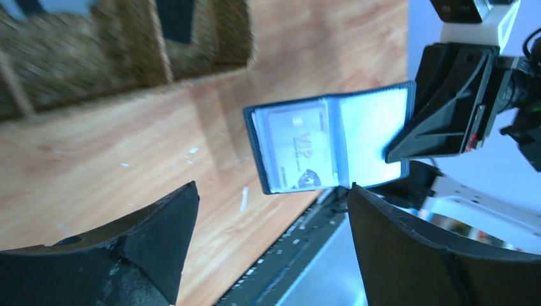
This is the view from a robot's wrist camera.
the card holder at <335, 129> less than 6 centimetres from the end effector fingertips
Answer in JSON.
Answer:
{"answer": false}
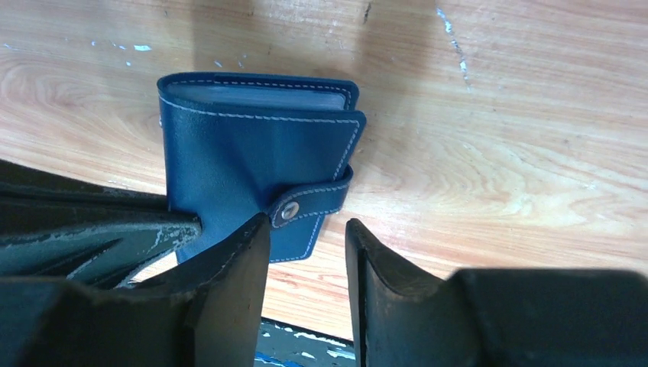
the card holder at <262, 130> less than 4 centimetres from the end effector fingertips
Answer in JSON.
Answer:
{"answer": false}
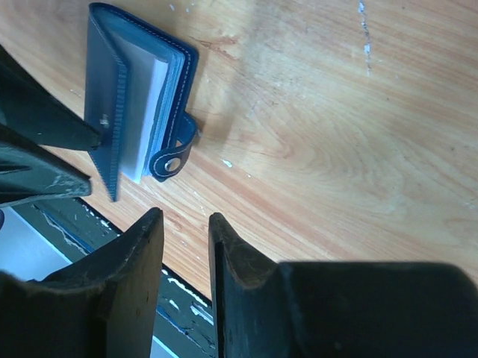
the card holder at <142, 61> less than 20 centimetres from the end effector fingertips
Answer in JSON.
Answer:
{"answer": true}
